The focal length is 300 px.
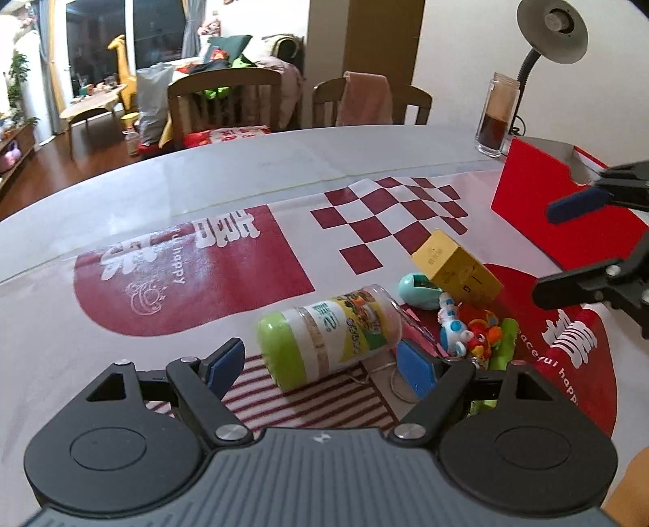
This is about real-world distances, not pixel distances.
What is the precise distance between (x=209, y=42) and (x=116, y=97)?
161.5 centimetres

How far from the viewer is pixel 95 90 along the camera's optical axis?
2.35m

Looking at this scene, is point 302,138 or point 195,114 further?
point 195,114

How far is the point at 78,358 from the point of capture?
166mm

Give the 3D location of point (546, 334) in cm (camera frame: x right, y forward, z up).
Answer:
(19.7, 20.7, -5.5)

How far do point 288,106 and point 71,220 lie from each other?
162.4 cm

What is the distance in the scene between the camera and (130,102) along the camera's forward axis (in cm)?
286.0

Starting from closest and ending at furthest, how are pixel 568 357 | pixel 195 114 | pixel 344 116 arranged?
pixel 568 357, pixel 344 116, pixel 195 114

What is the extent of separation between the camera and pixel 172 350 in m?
0.18

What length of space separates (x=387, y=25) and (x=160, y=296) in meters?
2.35

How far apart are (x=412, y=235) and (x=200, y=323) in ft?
0.67

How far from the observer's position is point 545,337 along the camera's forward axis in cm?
20.4

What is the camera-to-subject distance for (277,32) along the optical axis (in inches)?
69.58

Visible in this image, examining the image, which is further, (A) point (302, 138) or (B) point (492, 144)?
(B) point (492, 144)

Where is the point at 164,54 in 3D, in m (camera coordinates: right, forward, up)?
(-2.161, 3.010, 3.019)

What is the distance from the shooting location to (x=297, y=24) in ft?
4.99

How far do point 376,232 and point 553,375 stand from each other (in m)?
0.21

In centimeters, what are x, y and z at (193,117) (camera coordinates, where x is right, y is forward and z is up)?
(-68.6, 139.8, 83.1)

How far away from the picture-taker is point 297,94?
1.62 metres

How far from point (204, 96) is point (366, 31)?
48.26 inches

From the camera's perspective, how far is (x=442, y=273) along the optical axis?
0.19 m

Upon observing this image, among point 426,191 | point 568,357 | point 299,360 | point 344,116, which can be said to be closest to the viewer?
point 299,360

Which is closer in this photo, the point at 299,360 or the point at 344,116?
the point at 299,360
